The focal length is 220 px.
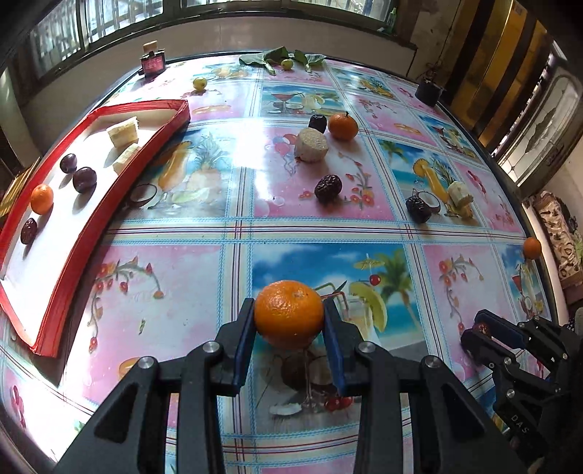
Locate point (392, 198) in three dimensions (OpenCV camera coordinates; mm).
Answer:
(98, -45, 193)

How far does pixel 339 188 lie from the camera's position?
0.564 ft

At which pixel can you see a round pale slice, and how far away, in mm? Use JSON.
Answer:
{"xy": [312, 145], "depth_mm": 182}

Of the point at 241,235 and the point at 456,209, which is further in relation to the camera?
the point at 456,209

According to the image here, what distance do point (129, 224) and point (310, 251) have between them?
148 millimetres

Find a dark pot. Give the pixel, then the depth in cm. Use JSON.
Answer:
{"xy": [429, 89], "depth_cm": 33.9}

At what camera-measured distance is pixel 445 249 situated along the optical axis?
0.17 meters

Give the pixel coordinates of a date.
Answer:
(28, 230)

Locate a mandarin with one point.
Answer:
[41, 199]

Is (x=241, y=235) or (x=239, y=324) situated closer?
(x=239, y=324)

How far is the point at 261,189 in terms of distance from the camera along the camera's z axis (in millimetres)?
178

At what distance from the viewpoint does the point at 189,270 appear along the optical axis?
139 millimetres

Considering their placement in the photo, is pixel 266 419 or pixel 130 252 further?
pixel 130 252

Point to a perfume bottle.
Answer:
(152,60)

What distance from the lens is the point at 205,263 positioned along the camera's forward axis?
0.14 meters

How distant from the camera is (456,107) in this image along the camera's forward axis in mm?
839

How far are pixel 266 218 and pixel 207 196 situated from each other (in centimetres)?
5.3

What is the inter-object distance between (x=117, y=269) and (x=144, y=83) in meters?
0.43

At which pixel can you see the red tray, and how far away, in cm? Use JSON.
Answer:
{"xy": [153, 106], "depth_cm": 20.3}

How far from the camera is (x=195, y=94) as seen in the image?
26.2 centimetres

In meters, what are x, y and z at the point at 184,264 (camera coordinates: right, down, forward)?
(-0.071, 0.012, 0.141)

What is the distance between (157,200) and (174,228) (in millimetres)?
37

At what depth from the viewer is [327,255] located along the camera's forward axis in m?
0.16
